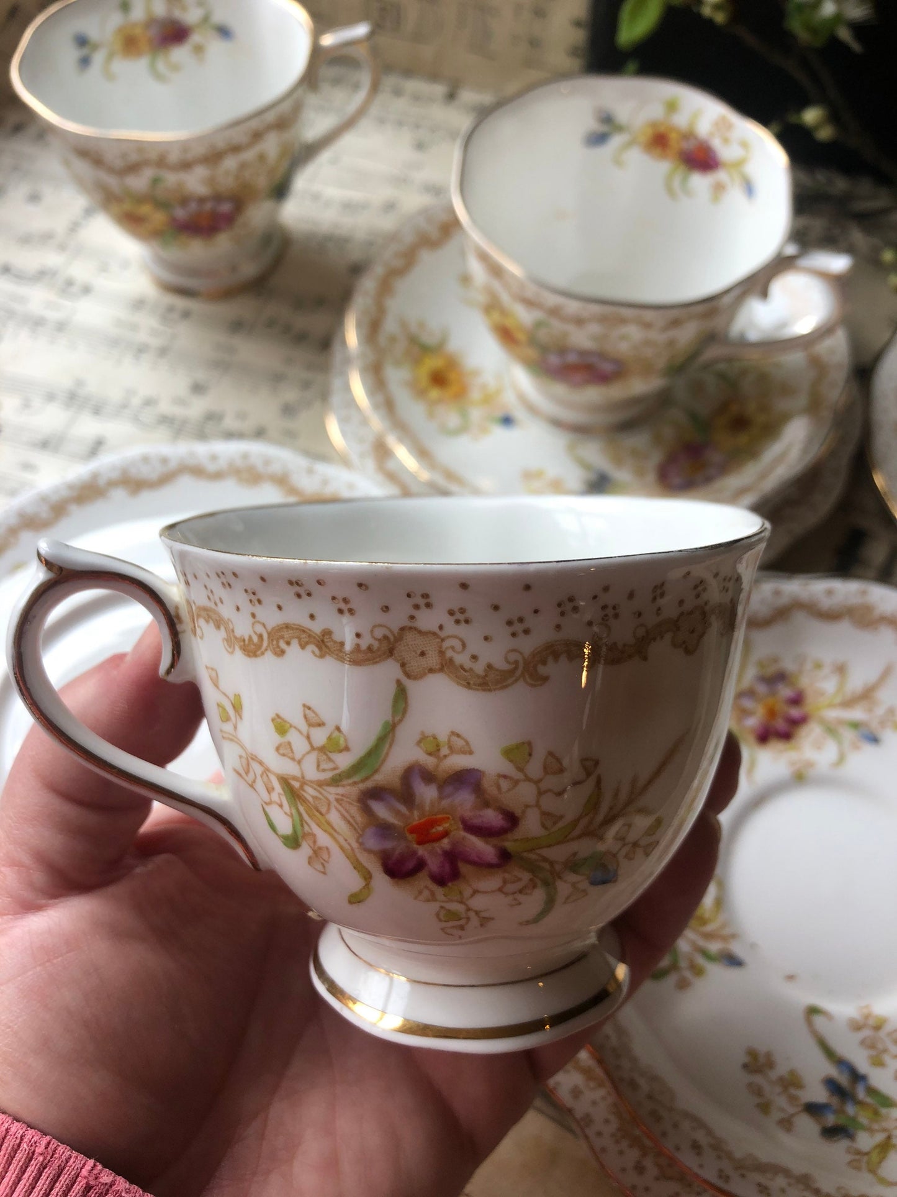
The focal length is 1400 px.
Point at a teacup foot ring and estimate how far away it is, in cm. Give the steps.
Position in the image: (469, 1002)
Endpoints: (318, 992), (615, 1007)
Span in the image = √((615 − 318)² + (1007 − 992)²) = 297 px
Actual span ≈ 4.4 cm
Distance = focal length × actual span ÷ span in the image = 1400 × 4.4 ÷ 297 = 20.7 cm
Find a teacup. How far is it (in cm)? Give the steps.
Position in the image: (440, 729)
Endpoints: (16, 627), (703, 789)
Span in the image = √((703 − 16)² + (789 − 627)²) = 706 px
Actual span ≈ 9.2 cm
Distance = focal length × actual span ÷ span in the image = 1400 × 9.2 ÷ 706 = 18.2 cm
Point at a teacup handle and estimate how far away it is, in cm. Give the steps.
Position in the image: (175, 667)
Endpoints: (38, 545), (254, 866)
Span in the image = √((254 − 38)² + (866 − 545)²) = 387 px
Actual span ≈ 5.5 cm
Distance = focal length × actual span ÷ span in the image = 1400 × 5.5 ÷ 387 = 19.9 cm
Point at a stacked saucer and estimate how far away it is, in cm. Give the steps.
Position in the image: (493, 432)
Endpoints: (335, 364), (855, 443)
Span in the image = √((855 − 335)² + (443 − 364)²) = 526 px
Actual span ≈ 11.9 cm
Distance = focal length × actual span ÷ span in the image = 1400 × 11.9 ÷ 526 = 31.7 cm
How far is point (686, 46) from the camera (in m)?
0.349
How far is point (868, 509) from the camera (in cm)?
30.8
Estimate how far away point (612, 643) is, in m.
0.173
